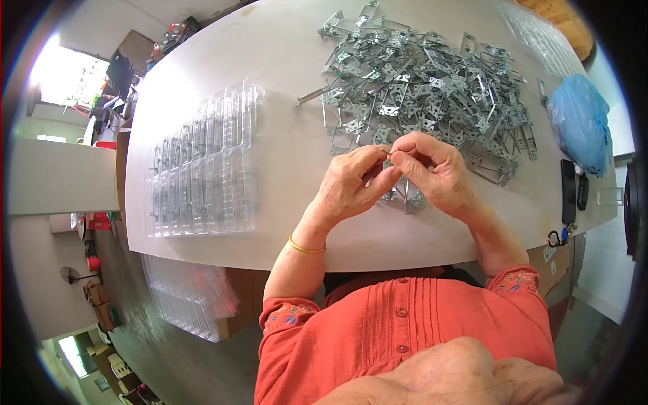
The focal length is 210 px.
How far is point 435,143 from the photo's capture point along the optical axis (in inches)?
7.98

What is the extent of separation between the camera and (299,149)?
0.401 meters

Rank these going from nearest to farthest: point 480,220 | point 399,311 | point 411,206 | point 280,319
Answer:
point 480,220, point 399,311, point 280,319, point 411,206

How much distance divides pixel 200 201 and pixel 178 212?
10.0 centimetres

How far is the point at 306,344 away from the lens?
23.8 centimetres

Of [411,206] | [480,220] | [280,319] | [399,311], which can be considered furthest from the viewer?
[411,206]

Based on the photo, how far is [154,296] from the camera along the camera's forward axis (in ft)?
2.135

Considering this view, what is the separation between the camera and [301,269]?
337mm

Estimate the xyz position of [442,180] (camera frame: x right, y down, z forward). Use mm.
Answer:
(137, -32, 212)

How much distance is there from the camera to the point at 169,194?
45.2cm

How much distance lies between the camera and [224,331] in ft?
2.487

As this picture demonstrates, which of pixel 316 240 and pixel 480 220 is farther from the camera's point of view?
pixel 316 240

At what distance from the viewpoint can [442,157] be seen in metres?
0.204

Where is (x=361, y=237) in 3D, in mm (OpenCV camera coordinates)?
(68, 56, 382)

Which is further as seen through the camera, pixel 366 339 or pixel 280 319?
pixel 280 319

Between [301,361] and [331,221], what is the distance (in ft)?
0.655

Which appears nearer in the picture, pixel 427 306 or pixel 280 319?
pixel 427 306

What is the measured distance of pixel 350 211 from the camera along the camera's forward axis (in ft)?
0.906

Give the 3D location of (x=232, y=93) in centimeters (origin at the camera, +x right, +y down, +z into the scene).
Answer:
(-22.0, -27.1, 39.9)

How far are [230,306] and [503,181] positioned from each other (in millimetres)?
910

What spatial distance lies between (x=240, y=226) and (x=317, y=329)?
0.257 m

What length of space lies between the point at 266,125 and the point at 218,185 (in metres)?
0.170

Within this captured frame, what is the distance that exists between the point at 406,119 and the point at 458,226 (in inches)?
8.81
